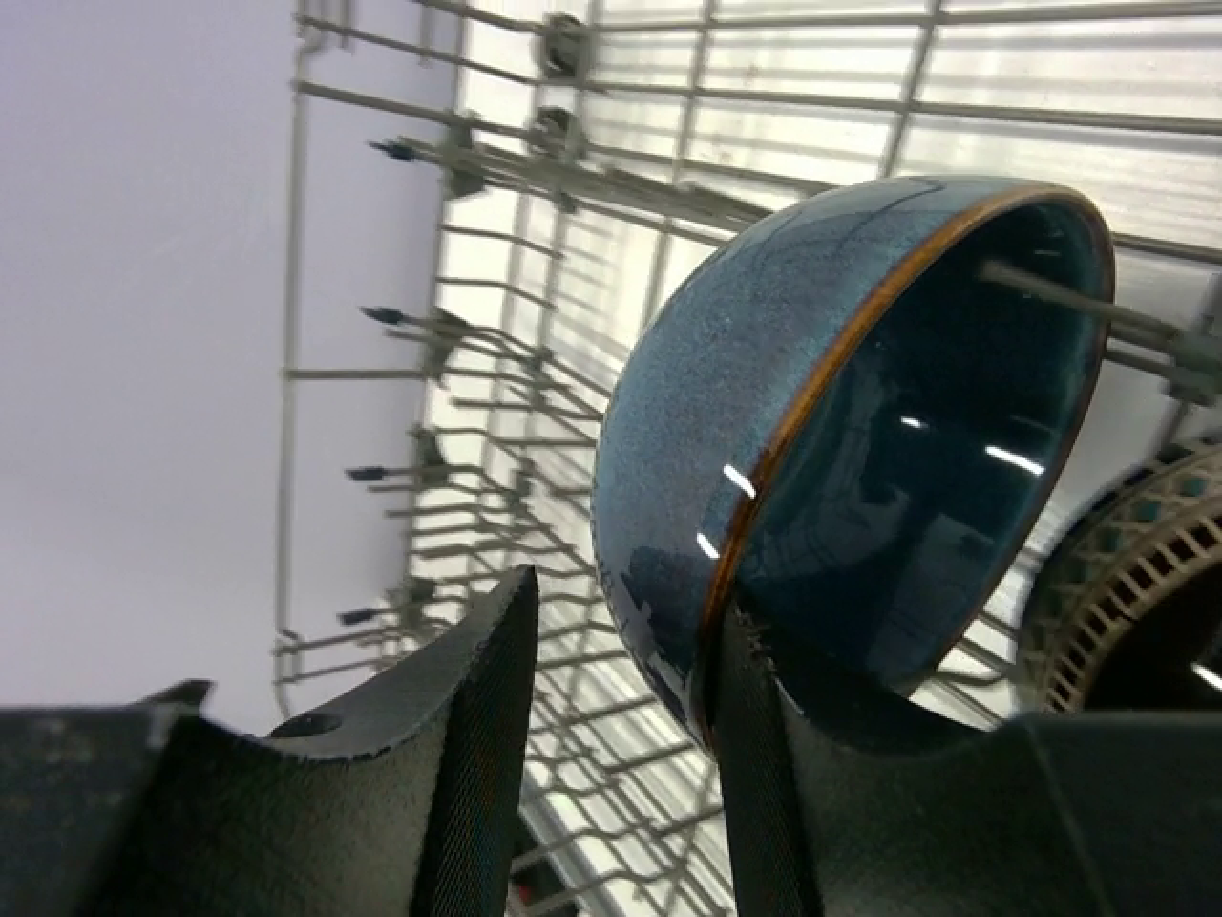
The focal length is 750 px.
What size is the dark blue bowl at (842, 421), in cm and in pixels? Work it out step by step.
Actual size ≈ 10.2 cm
Edge pixels: (676, 718), (978, 178)
Size in the image = sqrt((978 - 676)^2 + (718 - 178)^2) = 619 px
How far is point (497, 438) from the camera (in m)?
0.489
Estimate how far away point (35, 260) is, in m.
0.488
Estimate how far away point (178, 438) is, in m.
0.588
